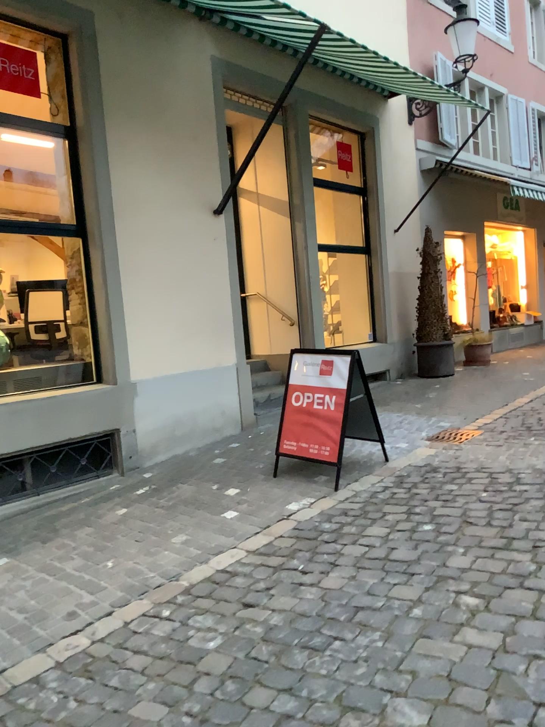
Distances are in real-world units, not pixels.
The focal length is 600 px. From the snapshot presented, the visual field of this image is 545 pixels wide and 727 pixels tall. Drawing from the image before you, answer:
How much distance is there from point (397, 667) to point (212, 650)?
2.56 feet

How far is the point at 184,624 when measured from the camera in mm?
2771

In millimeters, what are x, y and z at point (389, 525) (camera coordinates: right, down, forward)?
(705, 1017, 3600)

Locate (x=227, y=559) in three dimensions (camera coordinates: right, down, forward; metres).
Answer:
(-0.25, 1.17, 3.44)

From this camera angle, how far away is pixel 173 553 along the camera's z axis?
3590mm

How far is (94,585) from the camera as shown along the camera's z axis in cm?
329

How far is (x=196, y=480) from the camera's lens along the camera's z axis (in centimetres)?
486

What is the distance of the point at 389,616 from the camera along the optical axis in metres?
2.57

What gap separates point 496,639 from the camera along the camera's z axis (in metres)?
2.28

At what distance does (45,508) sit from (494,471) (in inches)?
130

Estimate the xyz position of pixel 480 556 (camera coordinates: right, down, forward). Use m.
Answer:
(1.03, 1.00, 2.98)

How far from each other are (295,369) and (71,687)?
290cm

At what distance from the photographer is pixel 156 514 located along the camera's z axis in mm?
4230

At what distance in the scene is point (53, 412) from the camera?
482 centimetres

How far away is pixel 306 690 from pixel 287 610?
61 centimetres

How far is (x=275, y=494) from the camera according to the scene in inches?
175
